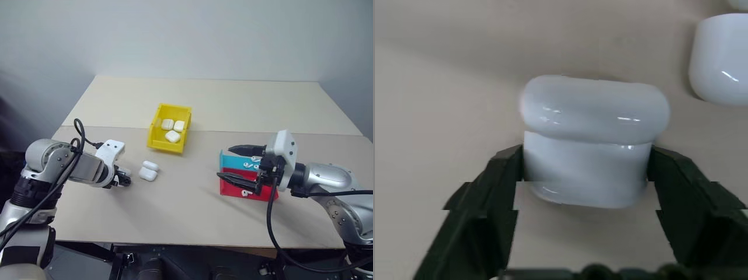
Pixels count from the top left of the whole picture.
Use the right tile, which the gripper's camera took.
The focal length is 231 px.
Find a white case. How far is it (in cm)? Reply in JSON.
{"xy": [594, 146], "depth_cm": 8.5}
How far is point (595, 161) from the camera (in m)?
0.086
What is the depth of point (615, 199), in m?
0.092
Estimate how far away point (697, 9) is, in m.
0.093
